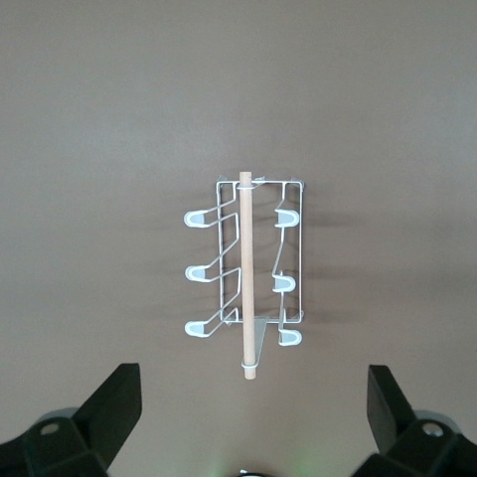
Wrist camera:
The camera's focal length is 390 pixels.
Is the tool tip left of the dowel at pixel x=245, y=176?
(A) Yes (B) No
(B) No
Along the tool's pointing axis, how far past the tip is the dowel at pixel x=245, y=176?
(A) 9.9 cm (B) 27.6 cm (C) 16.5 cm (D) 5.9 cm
(B) 27.6 cm
